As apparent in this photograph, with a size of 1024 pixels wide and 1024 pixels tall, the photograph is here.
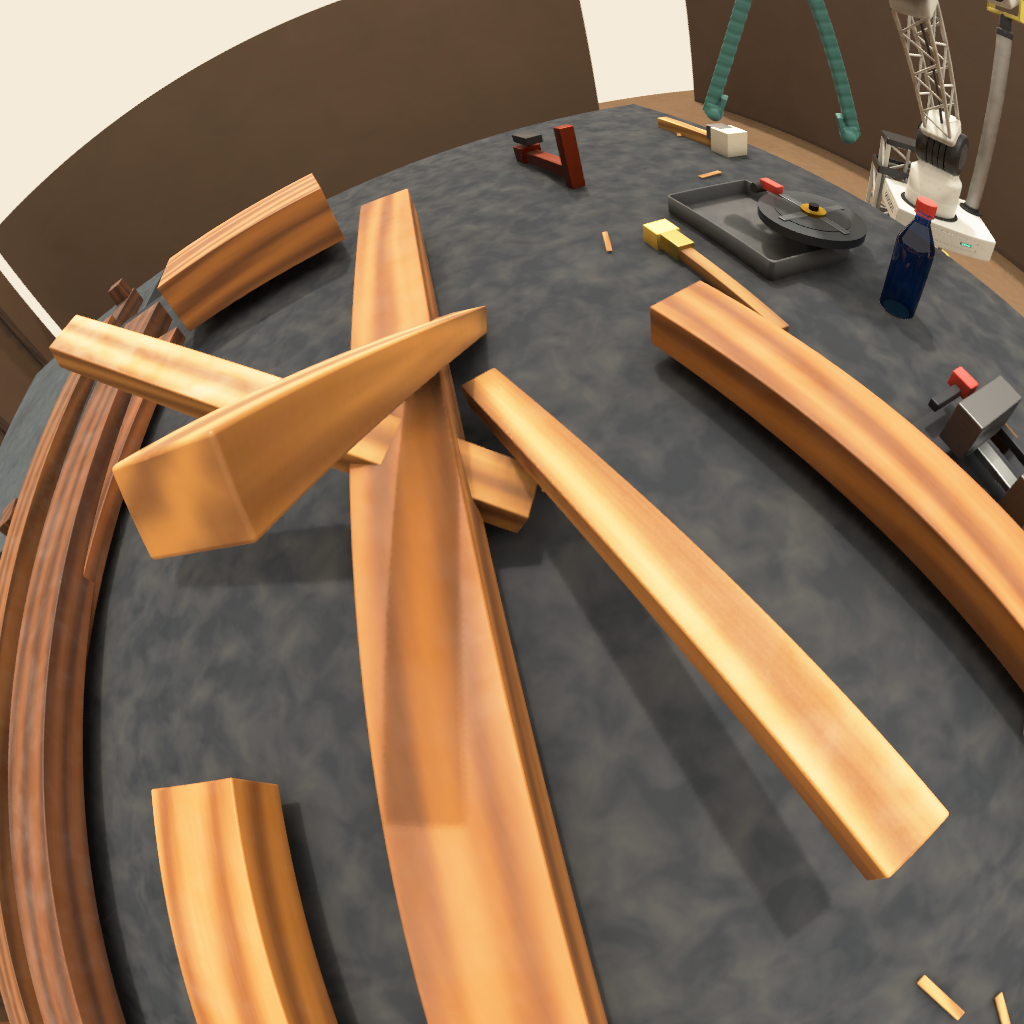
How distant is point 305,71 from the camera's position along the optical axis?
236.1 cm

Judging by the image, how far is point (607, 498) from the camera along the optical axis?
315 mm

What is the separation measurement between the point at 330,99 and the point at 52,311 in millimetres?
2941

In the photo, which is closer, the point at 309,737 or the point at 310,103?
the point at 309,737

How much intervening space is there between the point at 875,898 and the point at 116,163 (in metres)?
4.754

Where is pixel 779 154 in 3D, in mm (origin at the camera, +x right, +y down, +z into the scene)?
(1845, -2465, 2467)

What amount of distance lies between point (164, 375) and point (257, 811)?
0.378 metres

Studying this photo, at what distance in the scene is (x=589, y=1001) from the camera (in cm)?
18.1

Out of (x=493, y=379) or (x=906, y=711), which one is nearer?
(x=906, y=711)

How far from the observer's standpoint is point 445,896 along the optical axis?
8.47 inches

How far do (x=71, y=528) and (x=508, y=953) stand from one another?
0.707m

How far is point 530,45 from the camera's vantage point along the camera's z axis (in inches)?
106.01

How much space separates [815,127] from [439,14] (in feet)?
9.460

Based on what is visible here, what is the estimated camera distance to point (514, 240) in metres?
0.743

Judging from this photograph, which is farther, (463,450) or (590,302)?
(590,302)

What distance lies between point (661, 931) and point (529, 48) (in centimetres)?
463.8

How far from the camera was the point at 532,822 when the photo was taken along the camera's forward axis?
0.231m

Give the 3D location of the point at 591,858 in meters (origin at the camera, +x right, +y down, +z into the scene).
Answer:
(0.057, 0.249, 0.295)

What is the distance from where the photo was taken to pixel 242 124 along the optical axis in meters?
2.489

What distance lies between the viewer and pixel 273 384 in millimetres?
208

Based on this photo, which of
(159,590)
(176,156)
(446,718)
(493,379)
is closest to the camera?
(446,718)

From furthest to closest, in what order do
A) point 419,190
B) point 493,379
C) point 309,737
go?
point 419,190
point 493,379
point 309,737

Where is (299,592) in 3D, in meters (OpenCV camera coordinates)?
(-0.215, 0.081, 0.469)
